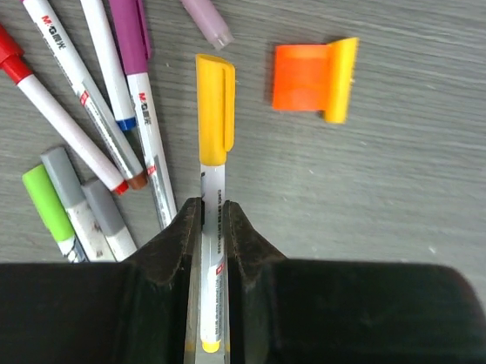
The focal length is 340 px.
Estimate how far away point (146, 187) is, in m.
0.187
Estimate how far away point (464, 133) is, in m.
0.192
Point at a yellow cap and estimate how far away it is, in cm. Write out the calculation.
Position in the image: (215, 71)
Edges: (215, 57), (215, 165)
Apparent size = 165 - 57 = 108 px
Actual size ≈ 4.0 cm
Distance from the camera = focal length · actual size / apparent size = 340 · 4.0 / 108 = 12.6 cm
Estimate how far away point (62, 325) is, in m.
0.031
